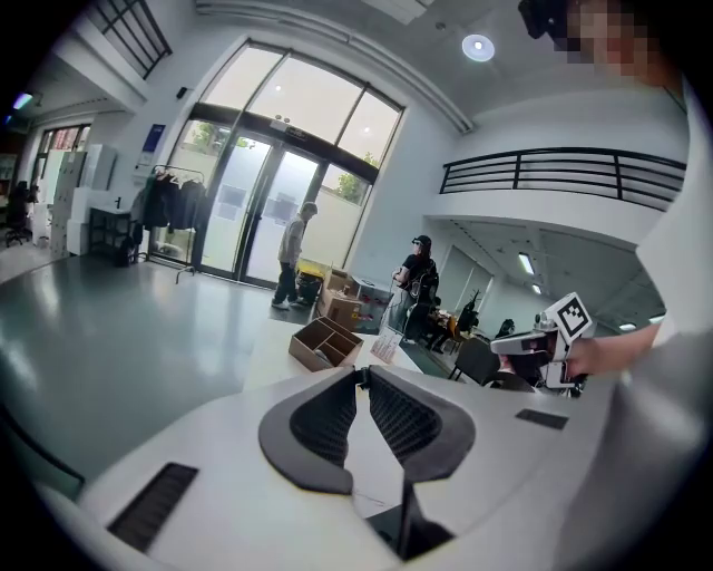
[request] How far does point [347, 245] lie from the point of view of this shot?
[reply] 312.7 cm.
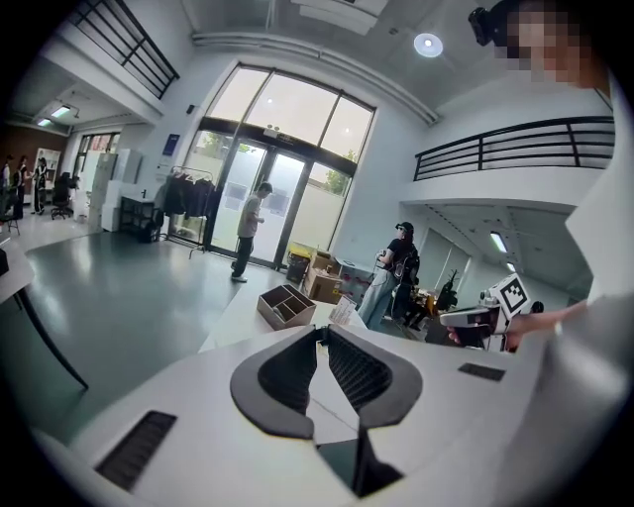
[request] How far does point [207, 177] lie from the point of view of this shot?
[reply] 216.6 cm.
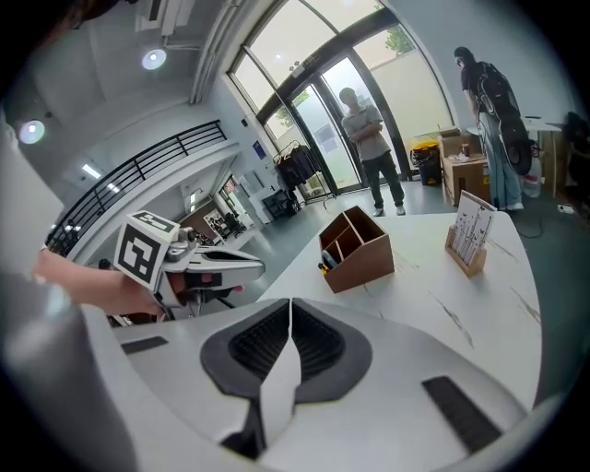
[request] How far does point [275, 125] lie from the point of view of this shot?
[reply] 295.5 cm.
